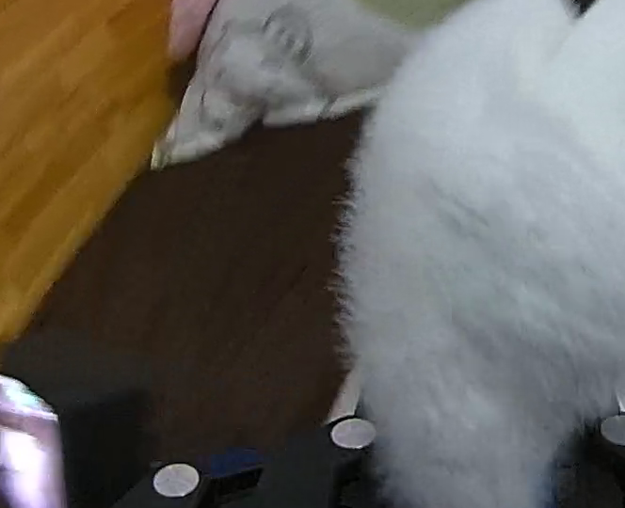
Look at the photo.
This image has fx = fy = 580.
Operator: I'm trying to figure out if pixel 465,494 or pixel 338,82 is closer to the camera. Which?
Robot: pixel 465,494
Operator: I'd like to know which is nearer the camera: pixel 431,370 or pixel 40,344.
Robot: pixel 431,370
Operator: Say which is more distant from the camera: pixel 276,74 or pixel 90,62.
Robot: pixel 90,62
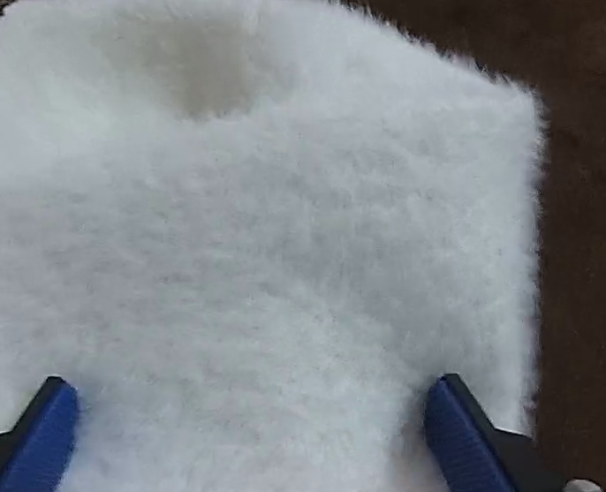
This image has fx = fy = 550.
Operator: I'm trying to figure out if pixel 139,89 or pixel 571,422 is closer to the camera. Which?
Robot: pixel 571,422
